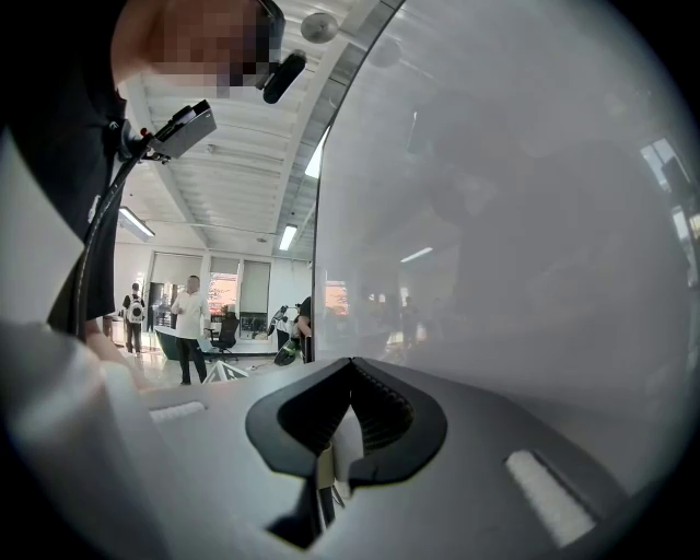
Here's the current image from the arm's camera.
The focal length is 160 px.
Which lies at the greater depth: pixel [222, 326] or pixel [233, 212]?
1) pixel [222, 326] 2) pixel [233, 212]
1
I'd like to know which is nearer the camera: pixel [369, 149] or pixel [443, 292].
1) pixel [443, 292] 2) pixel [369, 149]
1
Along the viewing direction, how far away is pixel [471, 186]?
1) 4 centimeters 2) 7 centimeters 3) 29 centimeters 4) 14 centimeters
2
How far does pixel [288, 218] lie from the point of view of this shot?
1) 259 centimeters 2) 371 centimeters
1
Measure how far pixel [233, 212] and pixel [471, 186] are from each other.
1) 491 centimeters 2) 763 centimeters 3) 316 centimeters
3
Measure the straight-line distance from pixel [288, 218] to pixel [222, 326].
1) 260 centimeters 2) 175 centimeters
1
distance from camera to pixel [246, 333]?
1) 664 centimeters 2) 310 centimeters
2
